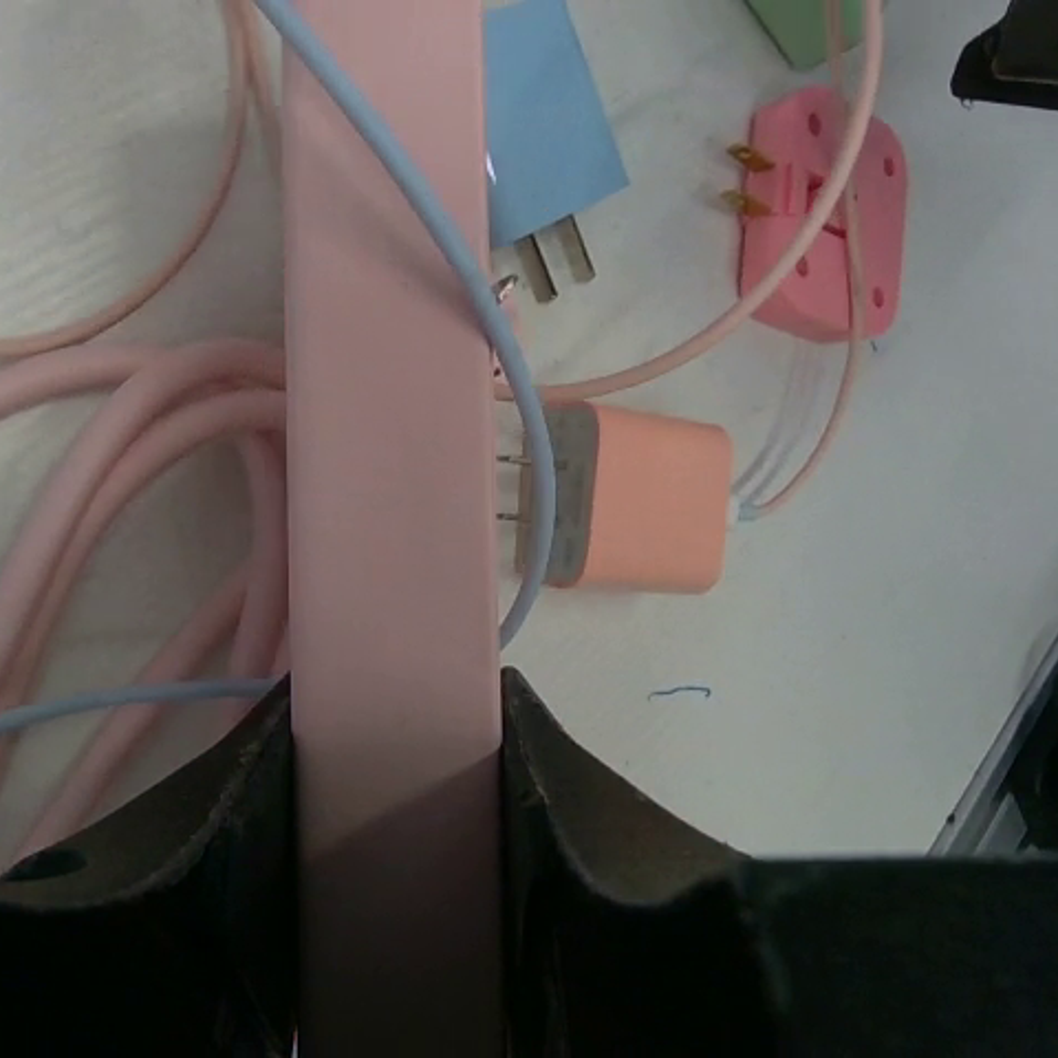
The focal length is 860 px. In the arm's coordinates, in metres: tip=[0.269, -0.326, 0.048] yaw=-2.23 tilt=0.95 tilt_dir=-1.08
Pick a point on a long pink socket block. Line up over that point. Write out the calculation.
Long pink socket block: at (395, 710)
Spot straight below the gripper: (326, 650)
Offset right in the image ≈ -0.021 m (measured parallel to the ground, though from here the point appears right of the landing spot)
Offset up in the image ≈ 0.003 m
Image right, in the arm's axes = (cos(yaw), sin(yaw)) = (cos(-2.23), sin(-2.23)) = (-0.612, -0.790)
Image up, in the arm's axes = (-sin(yaw), cos(yaw)) = (0.790, -0.612)
Move = offset right · image right + offset up · image up = -0.021 · (-0.612, -0.790) + 0.003 · (0.790, -0.612) = (0.015, 0.015) m
New position = tip + move = (0.269, -0.326) + (0.015, 0.015) = (0.284, -0.311) m
Length of the move = √(0.015² + 0.015²) = 0.021 m
Lined up already (within 0.02 m)? 0.021 ≥ 0.02, so no
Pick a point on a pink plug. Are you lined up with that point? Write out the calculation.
Pink plug: at (792, 144)
Spot straight below the gripper: (326, 650)
Offset right in the image ≈ 0.129 m
Offset up in the image ≈ 0.131 m
Image right, in the arm's axes = (cos(yaw), sin(yaw)) = (cos(-2.23), sin(-2.23)) = (-0.612, -0.790)
Image up, in the arm's axes = (-sin(yaw), cos(yaw)) = (0.790, -0.612)
Move = offset right · image right + offset up · image up = 0.129 · (-0.612, -0.790) + 0.131 · (0.790, -0.612) = (0.025, -0.182) m
New position = tip + move = (0.269, -0.326) + (0.025, -0.182) = (0.294, -0.508) m
Length of the move = √(0.025² + (-0.182)²) = 0.184 m
Lined up (within 0.02 m)? 0.184 ≥ 0.02, so no
